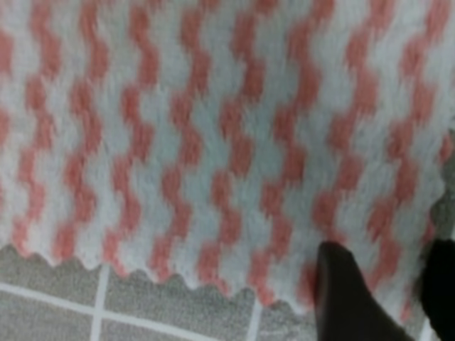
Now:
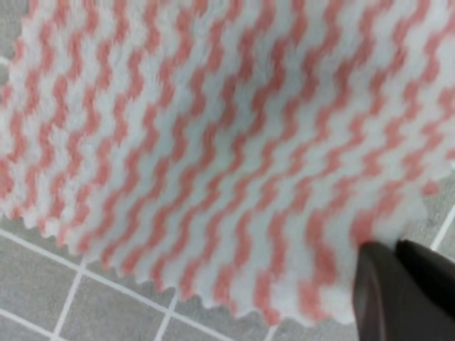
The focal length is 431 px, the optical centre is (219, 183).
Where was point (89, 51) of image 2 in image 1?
out of view
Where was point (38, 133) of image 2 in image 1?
out of view
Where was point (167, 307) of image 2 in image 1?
[95, 306]
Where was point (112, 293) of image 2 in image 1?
[13, 301]
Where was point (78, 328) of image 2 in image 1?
out of view
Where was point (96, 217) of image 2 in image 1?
out of view
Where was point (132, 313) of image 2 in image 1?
[48, 325]
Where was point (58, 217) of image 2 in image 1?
out of view
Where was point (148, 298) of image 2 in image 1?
[64, 299]
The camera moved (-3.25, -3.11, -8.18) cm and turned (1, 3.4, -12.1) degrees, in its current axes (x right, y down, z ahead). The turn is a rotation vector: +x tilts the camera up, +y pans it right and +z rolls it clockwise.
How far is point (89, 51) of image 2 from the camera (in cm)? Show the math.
In image 1: out of view, so can't triangulate
Depth ≈ 17.4 cm
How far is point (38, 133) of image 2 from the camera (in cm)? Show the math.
In image 1: out of view, so can't triangulate
Depth ≈ 18.1 cm
